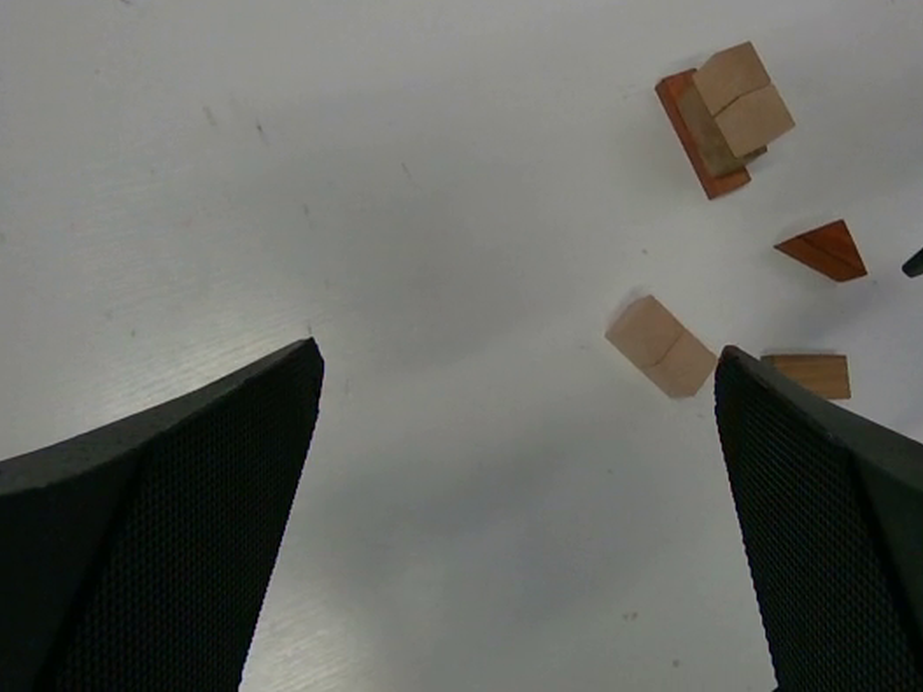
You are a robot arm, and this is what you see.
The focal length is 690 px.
Q: Which image direction, right or left, takes a centred tool away from the wood block tower?
A: Left
Q: If you stood in front of the camera looking at it, would the dark red-brown triangular wedge be on your right?
A: No
Q: If the image is split into two equal columns numbered 0 and 1 from the right, which holds the wood block tower, column 1 or column 0?
A: Column 0
Q: With a gradient filter shading the lower part of the frame, which of the dark red-brown triangular wedge or the wood block tower receives heavier shading?
A: The dark red-brown triangular wedge
